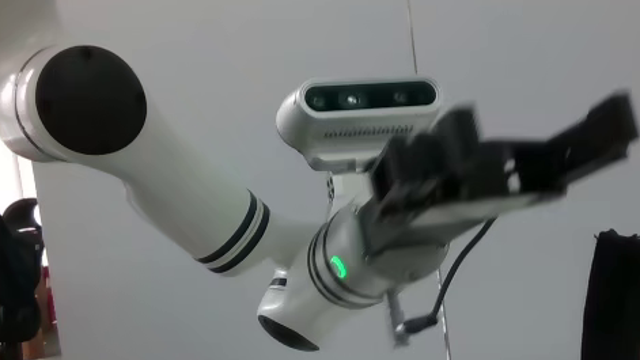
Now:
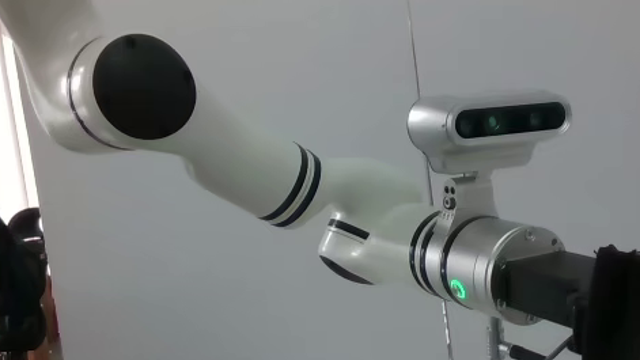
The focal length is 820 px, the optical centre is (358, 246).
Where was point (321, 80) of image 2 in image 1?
[318, 71]
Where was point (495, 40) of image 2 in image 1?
[492, 31]
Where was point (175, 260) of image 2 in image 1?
[172, 249]
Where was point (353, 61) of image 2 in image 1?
[351, 52]
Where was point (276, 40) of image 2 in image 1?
[274, 30]
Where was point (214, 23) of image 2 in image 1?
[211, 13]
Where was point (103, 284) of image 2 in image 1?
[100, 273]
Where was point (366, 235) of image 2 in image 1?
moved
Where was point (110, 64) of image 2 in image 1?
moved
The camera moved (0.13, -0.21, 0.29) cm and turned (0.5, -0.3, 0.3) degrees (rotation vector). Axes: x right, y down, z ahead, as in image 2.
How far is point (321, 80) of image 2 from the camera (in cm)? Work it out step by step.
In image 1: (318, 71)
Lens distortion: small
Without the rotation = (318, 71) rotated by (-0.5, 0.3, -0.3) degrees = (321, 79)
Parallax in y = 79 - 80 = -1 px, too small to triangulate
Depth: about 83.0 cm
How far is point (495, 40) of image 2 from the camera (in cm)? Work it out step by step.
In image 1: (492, 31)
Lens distortion: small
Without the rotation = (492, 31) rotated by (-0.5, 0.3, -0.3) degrees = (495, 38)
Parallax in y = 38 - 40 = -2 px, too small to triangulate
Depth: about 83.9 cm
